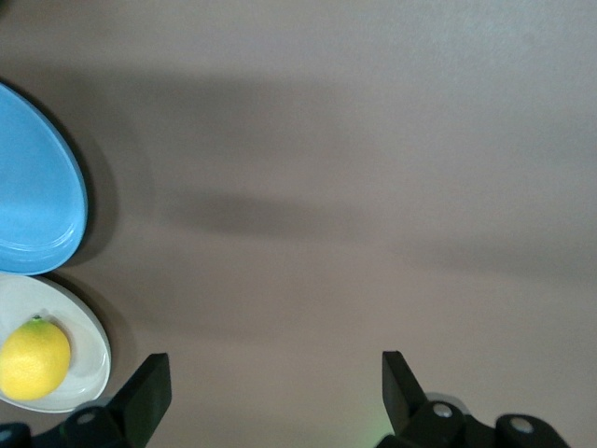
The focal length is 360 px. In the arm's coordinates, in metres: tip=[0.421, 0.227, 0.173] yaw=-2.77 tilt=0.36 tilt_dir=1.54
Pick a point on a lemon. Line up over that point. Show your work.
Lemon: pixel (33, 359)
Where the gripper would land: (315, 207)
Gap right in the image ≈ -0.287 m
Gap up in the image ≈ -0.162 m
Image right, in the arm's axes = (cos(yaw), sin(yaw)) = (cos(-2.77), sin(-2.77)) = (-0.932, -0.363)
Image up, in the arm's axes = (-sin(yaw), cos(yaw)) = (0.363, -0.932)
Move = gap right · image right + gap up · image up = -0.287 · (-0.932, -0.363) + (-0.162) · (0.363, -0.932) = (0.209, 0.255) m
Target = tip + move = (0.421, 0.227) + (0.209, 0.255) = (0.630, 0.482) m
Distance to move = √(0.209² + 0.255²) = 0.330 m
Lined up before the move (within 0.02 m)? 0.330 ≥ 0.02, so no
